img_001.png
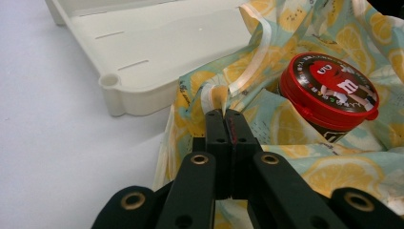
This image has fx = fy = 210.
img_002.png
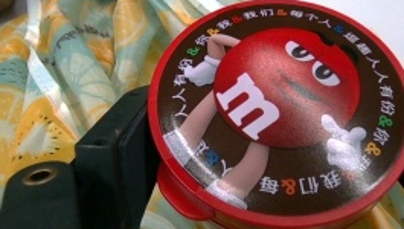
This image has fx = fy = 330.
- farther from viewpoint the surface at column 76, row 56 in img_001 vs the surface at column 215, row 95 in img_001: surface at column 76, row 56 in img_001
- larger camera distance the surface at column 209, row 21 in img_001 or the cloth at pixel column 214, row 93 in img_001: surface at column 209, row 21 in img_001
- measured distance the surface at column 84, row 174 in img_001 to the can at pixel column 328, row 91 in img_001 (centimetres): 18
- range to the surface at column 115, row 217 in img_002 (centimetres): 8
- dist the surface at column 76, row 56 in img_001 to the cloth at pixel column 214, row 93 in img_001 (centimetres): 18
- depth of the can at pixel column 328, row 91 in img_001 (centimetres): 14
